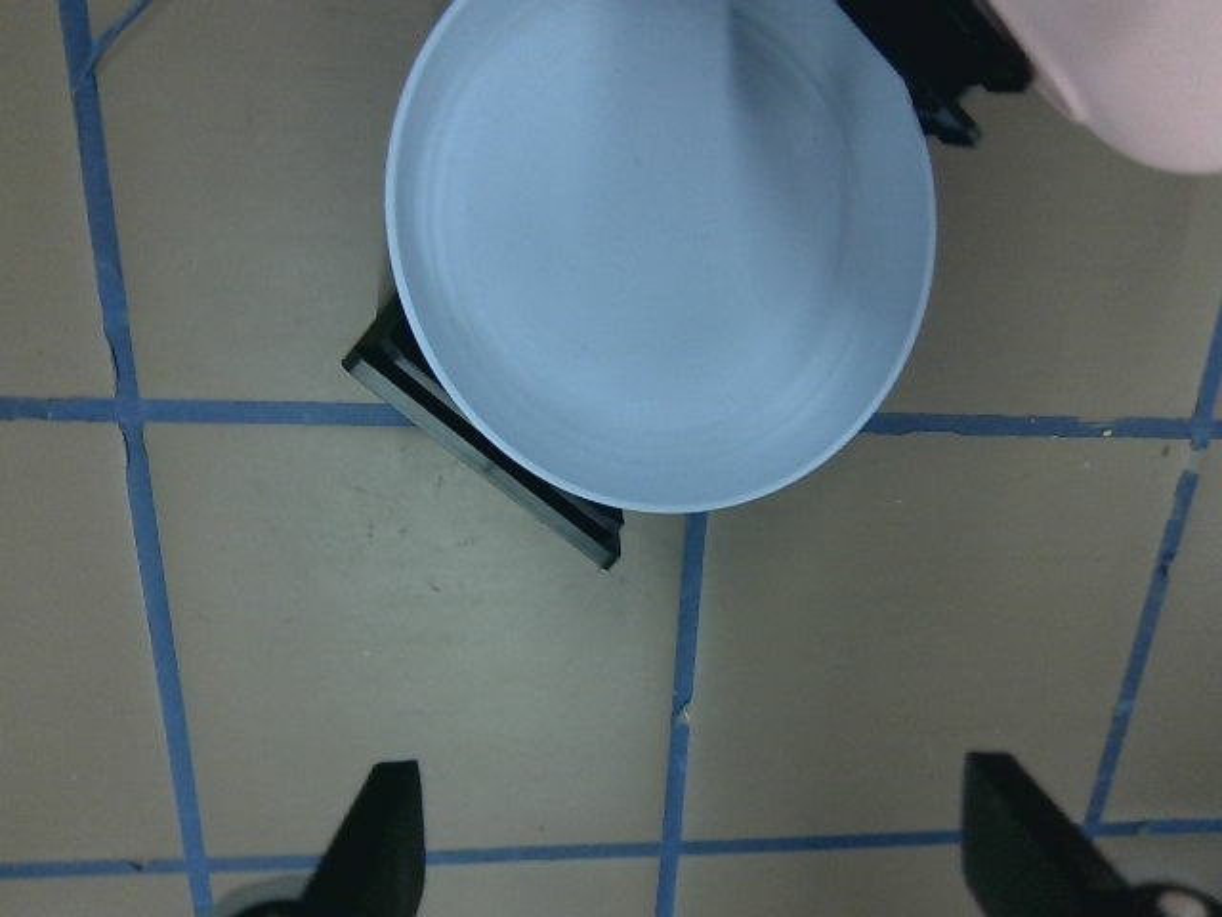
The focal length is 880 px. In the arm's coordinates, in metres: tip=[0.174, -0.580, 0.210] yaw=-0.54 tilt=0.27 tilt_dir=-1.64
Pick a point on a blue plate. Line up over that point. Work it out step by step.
Blue plate: pixel (657, 249)
Spot straight below the gripper: (589, 454)
Gap right in the image ≈ 0.030 m
Gap up in the image ≈ 0.070 m
Image right, in the arm's axes = (cos(yaw), sin(yaw)) = (cos(-0.54), sin(-0.54)) = (0.858, -0.514)
Image up, in the arm's axes = (-sin(yaw), cos(yaw)) = (0.514, 0.858)
Move = gap right * image right + gap up * image up = 0.030 * (0.858, -0.514) + 0.070 * (0.514, 0.858) = (0.062, 0.045) m
New position = tip + move = (0.174, -0.580) + (0.062, 0.045) = (0.236, -0.535) m
Distance to move = sqrt(0.062^2 + 0.045^2) = 0.077 m
Lined up before moving (within 0.02 m)? 0.077 >= 0.02, so no
